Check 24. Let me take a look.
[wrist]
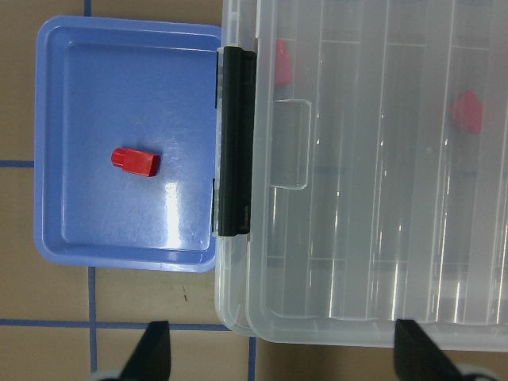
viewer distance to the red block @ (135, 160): 0.494 metres
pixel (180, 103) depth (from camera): 0.514 metres
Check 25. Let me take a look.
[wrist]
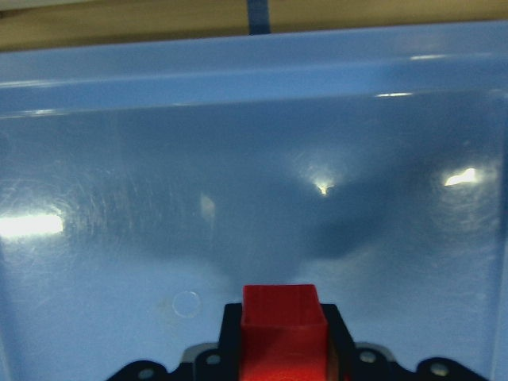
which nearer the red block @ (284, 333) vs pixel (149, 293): the red block @ (284, 333)
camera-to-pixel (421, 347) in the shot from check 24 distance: 0.122 metres
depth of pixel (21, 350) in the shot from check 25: 0.217 metres
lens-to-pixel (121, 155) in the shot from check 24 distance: 0.494 metres
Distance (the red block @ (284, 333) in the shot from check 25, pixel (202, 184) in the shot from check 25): 0.088 metres
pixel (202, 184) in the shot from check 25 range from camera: 0.191 metres
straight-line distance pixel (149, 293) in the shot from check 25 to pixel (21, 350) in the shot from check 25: 0.088 metres
